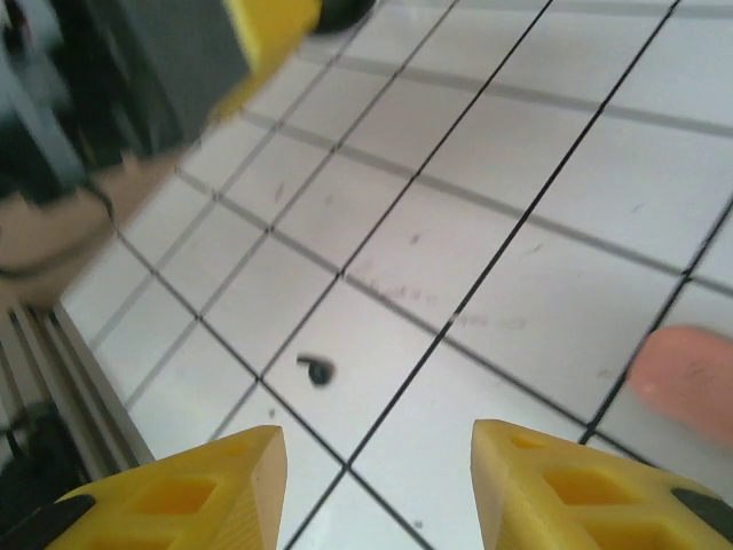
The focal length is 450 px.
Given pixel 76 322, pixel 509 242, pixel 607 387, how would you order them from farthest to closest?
pixel 76 322, pixel 509 242, pixel 607 387

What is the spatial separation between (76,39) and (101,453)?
343mm

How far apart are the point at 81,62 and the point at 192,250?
319 mm

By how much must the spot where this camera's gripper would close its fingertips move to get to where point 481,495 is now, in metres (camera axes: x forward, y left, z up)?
(-0.007, -0.020, -0.007)

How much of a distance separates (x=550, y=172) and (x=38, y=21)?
289mm

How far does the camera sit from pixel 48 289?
54.5cm

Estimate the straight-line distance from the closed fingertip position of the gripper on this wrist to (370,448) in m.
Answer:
0.196

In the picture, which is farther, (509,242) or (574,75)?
(574,75)

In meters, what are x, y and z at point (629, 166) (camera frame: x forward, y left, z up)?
(0.291, -0.171, 0.073)

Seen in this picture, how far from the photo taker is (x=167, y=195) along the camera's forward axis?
0.520 m

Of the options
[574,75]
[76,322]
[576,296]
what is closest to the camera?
[576,296]

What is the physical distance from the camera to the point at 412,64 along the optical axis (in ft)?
1.437

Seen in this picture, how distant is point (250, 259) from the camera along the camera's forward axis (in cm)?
40.6

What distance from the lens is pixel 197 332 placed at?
390mm

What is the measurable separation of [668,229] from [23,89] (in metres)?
0.309

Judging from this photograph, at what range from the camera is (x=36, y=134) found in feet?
0.466

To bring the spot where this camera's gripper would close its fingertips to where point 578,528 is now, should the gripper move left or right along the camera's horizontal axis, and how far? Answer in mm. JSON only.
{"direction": "right", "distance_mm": 24}

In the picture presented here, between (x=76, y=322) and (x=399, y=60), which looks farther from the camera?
(x=76, y=322)

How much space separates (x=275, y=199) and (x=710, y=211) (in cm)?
33.5

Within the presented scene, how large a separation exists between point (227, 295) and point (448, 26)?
335mm

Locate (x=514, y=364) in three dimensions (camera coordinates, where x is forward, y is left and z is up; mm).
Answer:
(263, -87, -50)

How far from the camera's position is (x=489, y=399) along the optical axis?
0.260 metres

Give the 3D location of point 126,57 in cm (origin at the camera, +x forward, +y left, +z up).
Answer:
(14.7, 7.9, 7.3)

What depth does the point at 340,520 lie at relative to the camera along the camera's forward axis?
0.865ft

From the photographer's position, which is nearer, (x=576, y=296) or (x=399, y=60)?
(x=576, y=296)

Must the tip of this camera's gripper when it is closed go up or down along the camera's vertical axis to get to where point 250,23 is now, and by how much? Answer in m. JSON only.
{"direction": "up", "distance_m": 0.118}

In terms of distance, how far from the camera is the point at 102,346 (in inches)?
17.32
